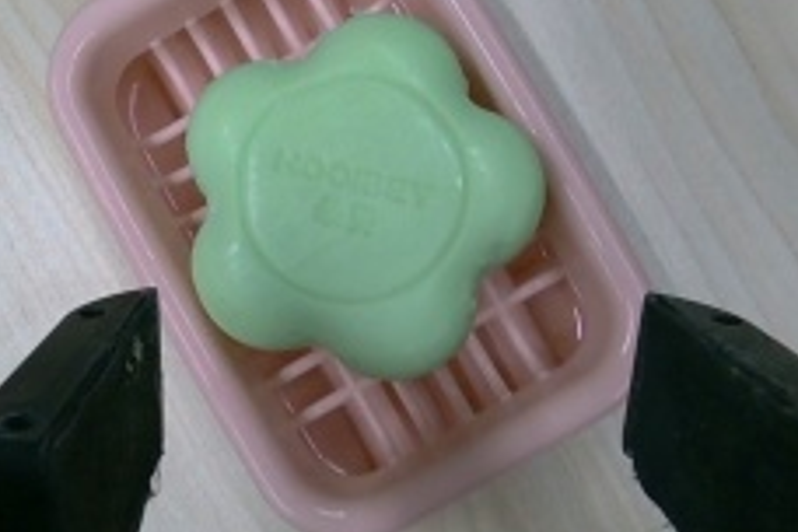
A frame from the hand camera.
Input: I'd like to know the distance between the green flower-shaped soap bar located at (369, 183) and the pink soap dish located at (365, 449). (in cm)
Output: 5.9cm
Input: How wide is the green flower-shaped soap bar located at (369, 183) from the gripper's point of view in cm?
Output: 6.0cm
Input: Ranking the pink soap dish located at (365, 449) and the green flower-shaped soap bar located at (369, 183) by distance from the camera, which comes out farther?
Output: The pink soap dish
